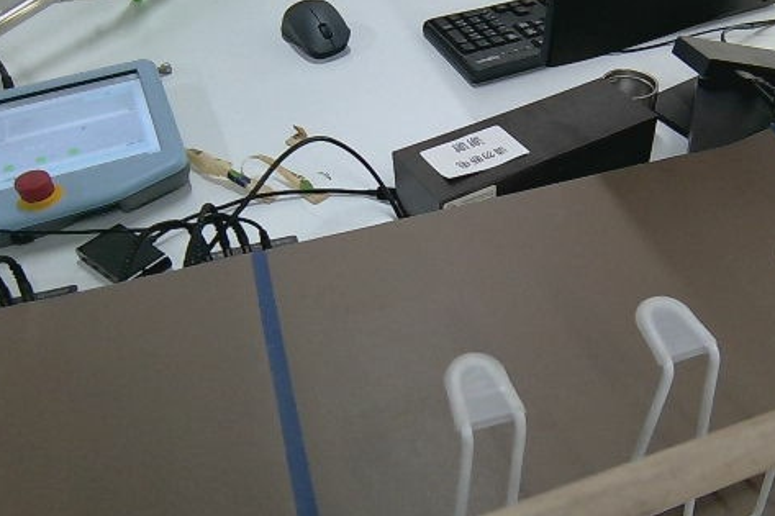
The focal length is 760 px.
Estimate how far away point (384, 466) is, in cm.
38.5
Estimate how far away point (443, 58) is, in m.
0.883
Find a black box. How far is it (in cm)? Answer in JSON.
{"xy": [587, 130], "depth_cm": 66.2}
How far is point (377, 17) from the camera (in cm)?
95.6
